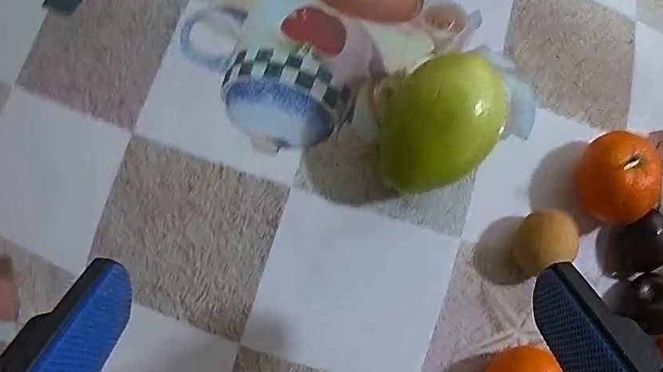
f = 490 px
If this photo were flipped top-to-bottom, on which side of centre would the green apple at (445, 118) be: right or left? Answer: right
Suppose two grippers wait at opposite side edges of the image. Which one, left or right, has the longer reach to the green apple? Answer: left
